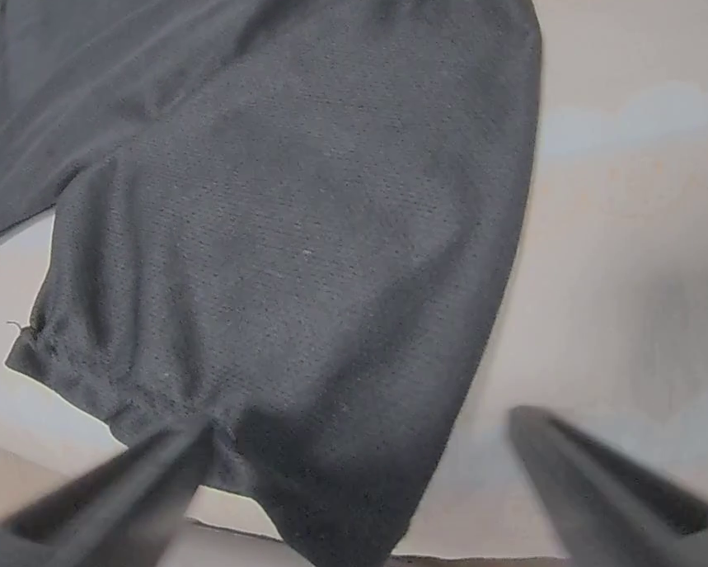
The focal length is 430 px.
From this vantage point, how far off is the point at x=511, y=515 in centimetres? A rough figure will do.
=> 9
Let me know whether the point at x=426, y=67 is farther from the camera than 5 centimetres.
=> Yes
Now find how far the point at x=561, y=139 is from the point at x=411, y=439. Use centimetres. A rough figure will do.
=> 8
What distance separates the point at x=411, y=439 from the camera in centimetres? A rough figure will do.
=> 10
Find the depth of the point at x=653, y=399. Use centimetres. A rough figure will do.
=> 8
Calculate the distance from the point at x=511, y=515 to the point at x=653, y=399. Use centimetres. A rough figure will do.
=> 4
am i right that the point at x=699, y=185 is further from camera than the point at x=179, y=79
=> No
